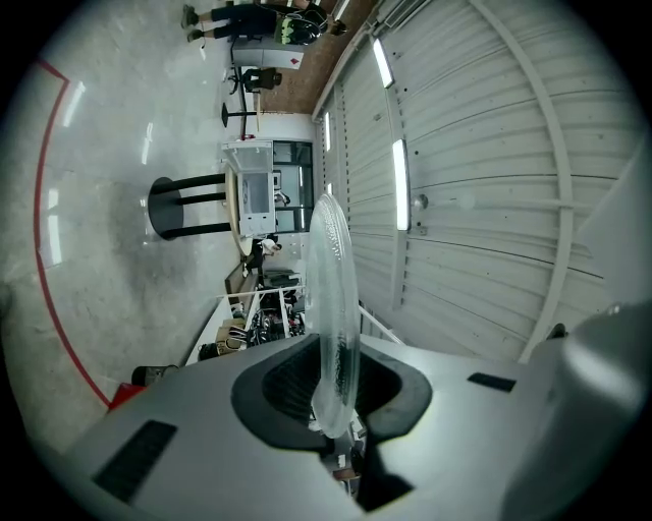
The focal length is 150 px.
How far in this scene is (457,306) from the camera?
172.7cm

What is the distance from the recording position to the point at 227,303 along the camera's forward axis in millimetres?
2439

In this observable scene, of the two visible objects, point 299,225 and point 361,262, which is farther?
point 299,225

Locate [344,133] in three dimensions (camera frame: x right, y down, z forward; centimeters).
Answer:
(59.8, -394.8, 396.4)

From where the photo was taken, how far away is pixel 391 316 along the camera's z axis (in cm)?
310.4

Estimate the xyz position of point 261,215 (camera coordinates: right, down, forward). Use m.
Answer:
(-0.512, -0.364, 1.150)

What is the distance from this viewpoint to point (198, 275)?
6.077 feet

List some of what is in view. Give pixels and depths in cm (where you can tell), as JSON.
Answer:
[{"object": "white microwave", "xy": [255, 193], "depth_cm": 111.2}, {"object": "plate", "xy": [333, 296]}]

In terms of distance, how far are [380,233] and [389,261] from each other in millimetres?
644

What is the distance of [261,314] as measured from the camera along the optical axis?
206.9 cm

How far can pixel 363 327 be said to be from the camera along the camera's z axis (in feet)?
6.425

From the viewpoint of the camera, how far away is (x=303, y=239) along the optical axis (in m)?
6.140

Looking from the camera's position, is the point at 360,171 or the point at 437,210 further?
the point at 360,171

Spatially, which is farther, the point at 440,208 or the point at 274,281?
the point at 274,281

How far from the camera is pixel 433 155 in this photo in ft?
5.745

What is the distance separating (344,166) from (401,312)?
426.5cm

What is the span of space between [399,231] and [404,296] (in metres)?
1.249

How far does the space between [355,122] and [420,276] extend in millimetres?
4303
